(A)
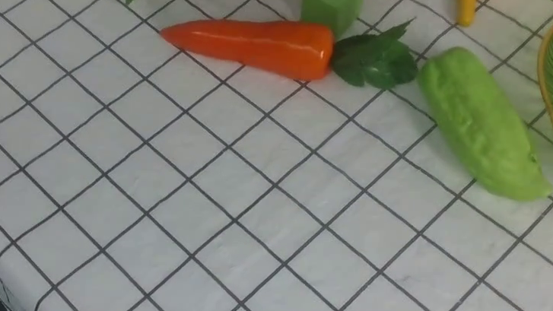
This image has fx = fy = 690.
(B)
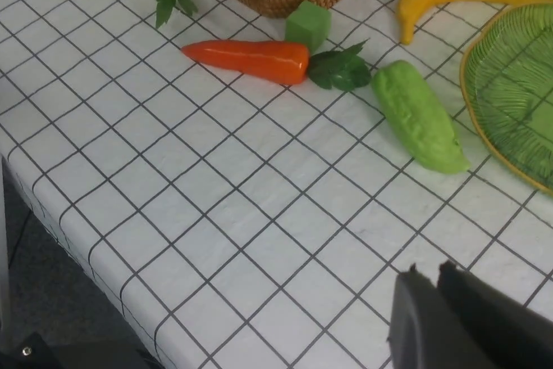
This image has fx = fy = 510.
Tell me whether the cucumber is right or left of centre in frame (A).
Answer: right
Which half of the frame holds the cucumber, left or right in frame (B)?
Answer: right
